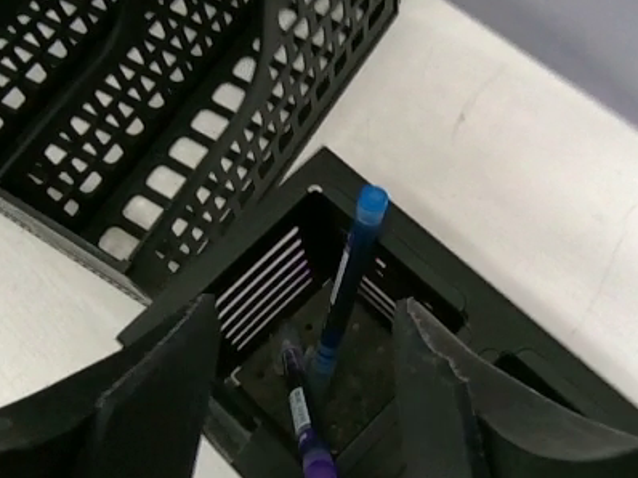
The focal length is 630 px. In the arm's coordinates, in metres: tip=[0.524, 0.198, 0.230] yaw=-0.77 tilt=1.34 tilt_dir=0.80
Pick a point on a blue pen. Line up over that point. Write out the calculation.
Blue pen: pixel (374, 202)
Going straight down, the gripper lands at: (318, 398)
Offset right in the image ≈ 0.020 m
Offset up in the image ≈ 0.056 m
Image right, in the arm's axes = (cos(yaw), sin(yaw)) = (cos(-0.77), sin(-0.77)) = (0.718, -0.696)
Image up, in the arm's axes = (-sin(yaw), cos(yaw)) = (0.696, 0.718)
Move = offset right × image right + offset up × image up = 0.020 × (0.718, -0.696) + 0.056 × (0.696, 0.718) = (0.053, 0.026) m
Target = tip + move = (0.524, 0.198) + (0.053, 0.026) = (0.577, 0.224) m
Distance to move = √(0.053² + 0.026²) = 0.059 m
Lined up before moving (within 0.02 m)? 0.059 ≥ 0.02, so no
